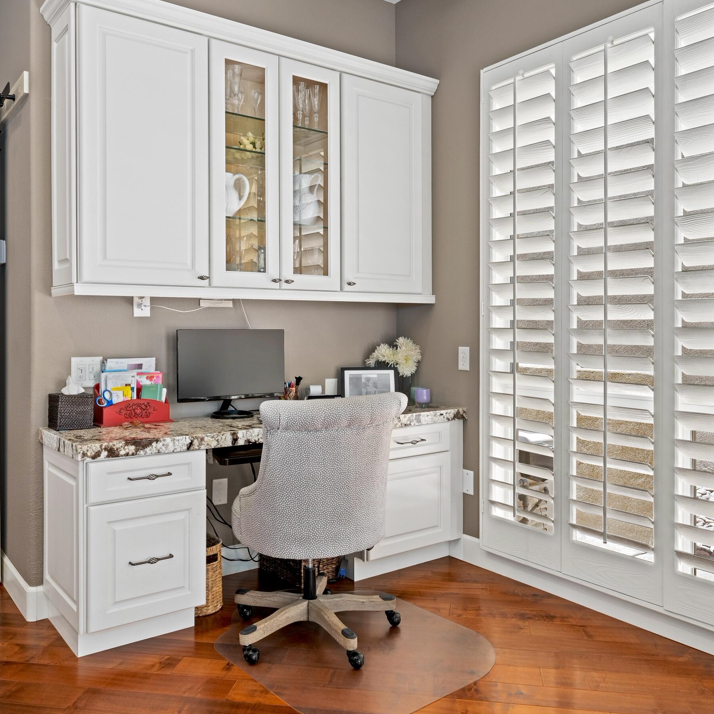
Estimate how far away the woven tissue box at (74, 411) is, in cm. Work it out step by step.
Endpoints: (48, 410), (94, 410)
True size ≈ 19.0 cm
Size in pixels = 94 - 48 = 46 px
Focal length ≈ 690 px
Depth = focal length * true size / size in pixels = 690 * 19.0 / 46 = 285.0 cm
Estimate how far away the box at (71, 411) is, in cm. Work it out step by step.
Endpoints: (48, 411), (93, 411)
True size ≈ 19.0 cm
Size in pixels = 93 - 48 = 45 px
Depth = focal length * true size / size in pixels = 690 * 19.0 / 45 = 291.3 cm
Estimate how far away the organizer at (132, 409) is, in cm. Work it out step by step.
Endpoints: (94, 406), (170, 421)
True size ≈ 33.9 cm
Size in pixels = sqrt((170 - 94)^2 + (421 - 406)^2) = 77 px
Depth = focal length * true size / size in pixels = 690 * 33.9 / 77 = 303.8 cm
